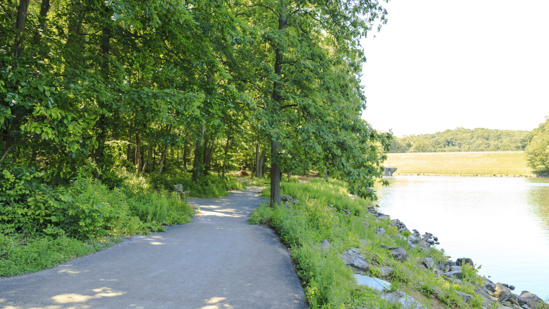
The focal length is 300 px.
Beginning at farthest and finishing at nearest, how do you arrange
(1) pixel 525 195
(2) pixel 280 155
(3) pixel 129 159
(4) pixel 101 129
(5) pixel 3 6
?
(1) pixel 525 195 > (3) pixel 129 159 > (2) pixel 280 155 > (4) pixel 101 129 > (5) pixel 3 6

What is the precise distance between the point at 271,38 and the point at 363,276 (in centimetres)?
769

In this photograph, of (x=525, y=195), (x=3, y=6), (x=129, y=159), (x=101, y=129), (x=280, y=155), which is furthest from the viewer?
(x=525, y=195)

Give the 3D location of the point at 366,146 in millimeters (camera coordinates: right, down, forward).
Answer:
(3194, -264, 10344)

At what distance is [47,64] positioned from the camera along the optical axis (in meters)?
6.89

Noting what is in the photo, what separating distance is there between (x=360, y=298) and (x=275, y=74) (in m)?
7.73

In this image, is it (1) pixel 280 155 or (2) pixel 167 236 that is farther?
(1) pixel 280 155

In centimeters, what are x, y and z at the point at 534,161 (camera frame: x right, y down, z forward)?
(5384, 141, 6181)

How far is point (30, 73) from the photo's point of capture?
20.1 ft

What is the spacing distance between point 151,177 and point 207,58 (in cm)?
979

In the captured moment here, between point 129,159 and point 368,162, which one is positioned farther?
point 129,159

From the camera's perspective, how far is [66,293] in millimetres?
4266

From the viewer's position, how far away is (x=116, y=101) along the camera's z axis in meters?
9.09

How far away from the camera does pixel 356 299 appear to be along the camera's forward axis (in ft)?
13.3

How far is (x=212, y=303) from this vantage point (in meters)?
4.14

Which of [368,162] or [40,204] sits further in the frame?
[368,162]

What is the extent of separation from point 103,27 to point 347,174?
8.24 m

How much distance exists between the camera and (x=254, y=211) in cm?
1070

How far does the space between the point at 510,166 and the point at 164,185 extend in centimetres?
8757

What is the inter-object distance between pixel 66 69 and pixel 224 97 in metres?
4.16

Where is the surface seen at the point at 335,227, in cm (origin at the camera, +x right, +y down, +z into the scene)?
(173, 207, 847)

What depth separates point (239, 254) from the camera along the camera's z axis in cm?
642

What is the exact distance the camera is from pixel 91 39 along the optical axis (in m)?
8.88
